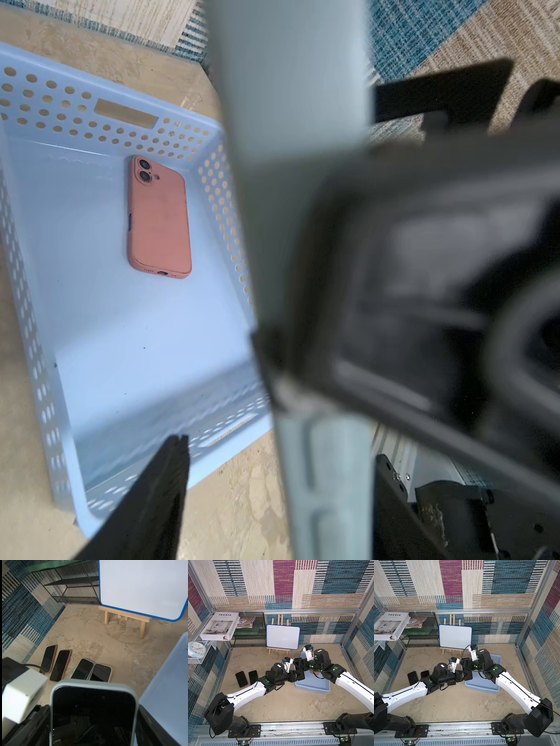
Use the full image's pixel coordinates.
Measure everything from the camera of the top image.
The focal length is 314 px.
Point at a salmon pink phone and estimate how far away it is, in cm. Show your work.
Position in the image: (159, 217)
Endpoints: (127, 217), (188, 217)
Apparent span = 188 - 127 = 61 px
Physical span: about 7.4 cm
Depth = focal length * physical span / apparent span = 314 * 7.4 / 61 = 38.1 cm
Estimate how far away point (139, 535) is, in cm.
6.5
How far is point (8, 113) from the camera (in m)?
0.27
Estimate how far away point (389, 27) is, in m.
0.49
